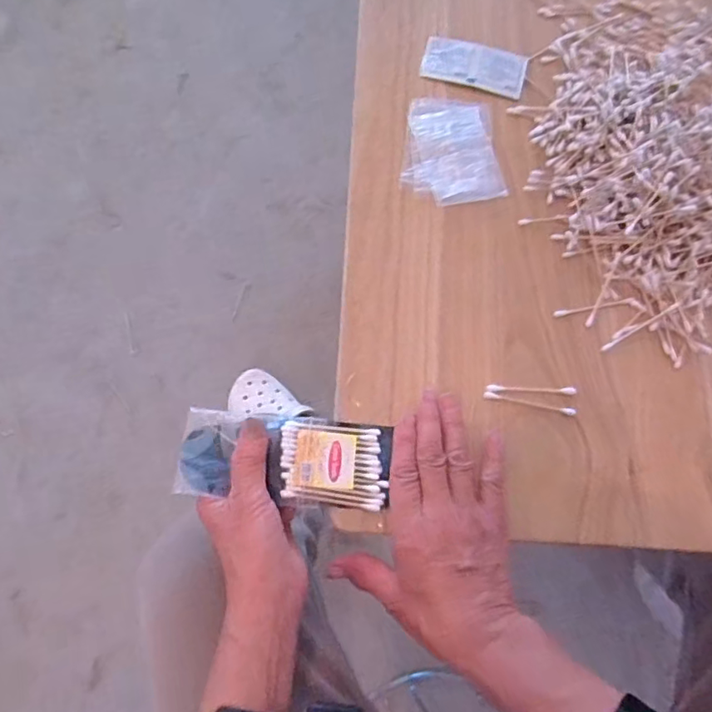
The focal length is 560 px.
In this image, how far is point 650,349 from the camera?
17.90 inches

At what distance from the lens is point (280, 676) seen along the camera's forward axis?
0.337m

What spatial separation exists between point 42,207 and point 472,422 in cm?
96.7

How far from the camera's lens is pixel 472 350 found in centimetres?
45.0

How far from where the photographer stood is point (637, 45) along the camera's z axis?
1.819 feet

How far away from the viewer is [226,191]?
1.074 m

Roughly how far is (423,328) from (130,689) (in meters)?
0.713

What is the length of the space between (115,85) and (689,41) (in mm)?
1029

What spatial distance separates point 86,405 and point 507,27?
0.805 meters

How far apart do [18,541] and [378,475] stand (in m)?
0.715

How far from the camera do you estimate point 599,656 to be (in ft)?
2.836

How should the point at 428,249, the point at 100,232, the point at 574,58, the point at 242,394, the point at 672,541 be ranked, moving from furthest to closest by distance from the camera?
the point at 100,232 → the point at 242,394 → the point at 574,58 → the point at 428,249 → the point at 672,541

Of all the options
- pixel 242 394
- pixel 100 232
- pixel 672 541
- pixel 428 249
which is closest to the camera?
pixel 672 541

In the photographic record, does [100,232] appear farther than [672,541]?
Yes

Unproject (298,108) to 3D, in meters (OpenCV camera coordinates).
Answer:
(-0.116, -0.496, 1.114)

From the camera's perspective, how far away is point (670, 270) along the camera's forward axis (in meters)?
0.466

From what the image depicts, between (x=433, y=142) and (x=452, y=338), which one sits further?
(x=433, y=142)

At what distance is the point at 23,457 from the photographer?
87.3cm

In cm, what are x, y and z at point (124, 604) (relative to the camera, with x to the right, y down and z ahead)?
(-34.7, 37.2, 83.2)

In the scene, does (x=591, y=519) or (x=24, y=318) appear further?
(x=24, y=318)

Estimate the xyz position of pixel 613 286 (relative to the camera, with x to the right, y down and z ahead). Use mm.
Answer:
(217, -59, 468)

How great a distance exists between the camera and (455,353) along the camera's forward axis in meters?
0.449

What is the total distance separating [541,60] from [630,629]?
81.9 centimetres
